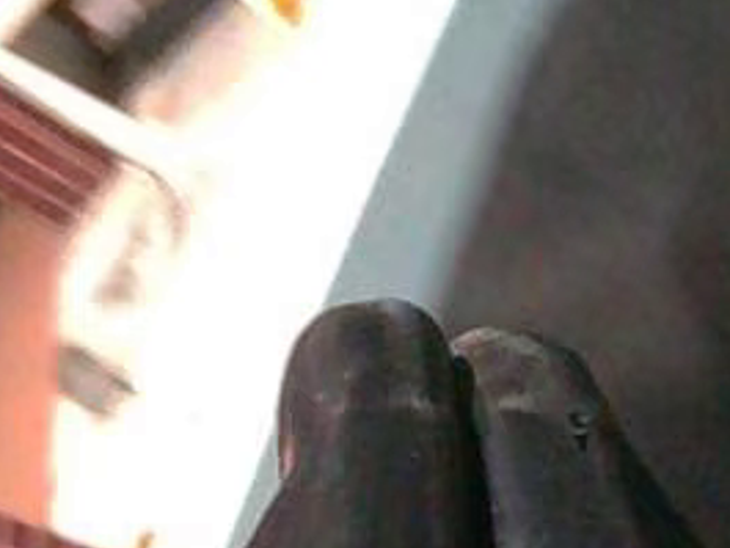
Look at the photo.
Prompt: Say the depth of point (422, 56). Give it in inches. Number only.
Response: 12.4

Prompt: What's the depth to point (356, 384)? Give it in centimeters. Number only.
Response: 7.6

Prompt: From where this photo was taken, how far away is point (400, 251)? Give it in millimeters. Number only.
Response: 311

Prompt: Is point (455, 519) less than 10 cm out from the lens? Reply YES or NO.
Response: YES

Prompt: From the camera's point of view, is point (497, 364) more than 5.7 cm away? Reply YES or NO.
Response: YES

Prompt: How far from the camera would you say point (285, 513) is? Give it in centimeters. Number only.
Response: 6.8

